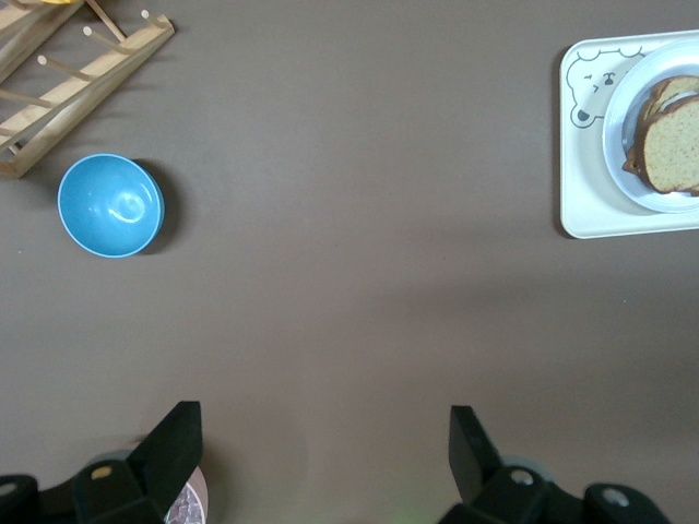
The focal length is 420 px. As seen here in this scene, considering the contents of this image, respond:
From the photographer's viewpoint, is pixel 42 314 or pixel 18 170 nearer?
pixel 18 170

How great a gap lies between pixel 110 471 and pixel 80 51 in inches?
25.82

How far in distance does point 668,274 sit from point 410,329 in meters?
0.391

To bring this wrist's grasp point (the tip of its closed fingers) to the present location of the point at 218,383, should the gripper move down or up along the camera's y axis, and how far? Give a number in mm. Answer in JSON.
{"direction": "down", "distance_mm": 117}

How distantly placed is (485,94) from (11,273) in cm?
72.8

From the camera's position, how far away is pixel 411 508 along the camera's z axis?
0.683m

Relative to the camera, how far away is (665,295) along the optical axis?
0.626 meters

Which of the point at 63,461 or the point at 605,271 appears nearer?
the point at 605,271

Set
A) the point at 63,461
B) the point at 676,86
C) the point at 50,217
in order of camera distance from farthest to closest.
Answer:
the point at 63,461, the point at 50,217, the point at 676,86

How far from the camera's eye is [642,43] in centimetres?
57.0

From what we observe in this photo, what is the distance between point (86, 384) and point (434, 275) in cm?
55.4

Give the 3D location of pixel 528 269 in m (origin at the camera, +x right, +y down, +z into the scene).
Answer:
(0.257, 0.003, 0.620)

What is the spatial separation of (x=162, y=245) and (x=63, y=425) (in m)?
0.332

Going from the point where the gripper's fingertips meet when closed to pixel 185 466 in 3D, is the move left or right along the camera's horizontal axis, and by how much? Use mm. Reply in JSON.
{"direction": "left", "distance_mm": 44}

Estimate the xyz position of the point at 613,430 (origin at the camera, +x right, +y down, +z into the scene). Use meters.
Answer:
(0.411, 0.259, 0.663)

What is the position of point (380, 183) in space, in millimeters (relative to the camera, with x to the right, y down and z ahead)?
(39, -117, 599)

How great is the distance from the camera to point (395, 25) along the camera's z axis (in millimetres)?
565

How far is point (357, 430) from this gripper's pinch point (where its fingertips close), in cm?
53.2

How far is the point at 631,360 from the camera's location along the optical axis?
643 mm

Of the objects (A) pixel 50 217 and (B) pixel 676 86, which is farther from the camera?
(A) pixel 50 217

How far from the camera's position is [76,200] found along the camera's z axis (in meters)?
0.566

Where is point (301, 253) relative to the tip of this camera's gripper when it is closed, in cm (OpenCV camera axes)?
(-6.3, -8.1, 45.0)

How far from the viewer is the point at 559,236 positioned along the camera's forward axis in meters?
0.613

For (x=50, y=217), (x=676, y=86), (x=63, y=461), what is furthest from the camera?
(x=63, y=461)

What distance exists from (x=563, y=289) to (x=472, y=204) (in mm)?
188

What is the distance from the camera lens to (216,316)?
62.9 centimetres

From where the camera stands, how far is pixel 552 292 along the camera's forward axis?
2.054 feet
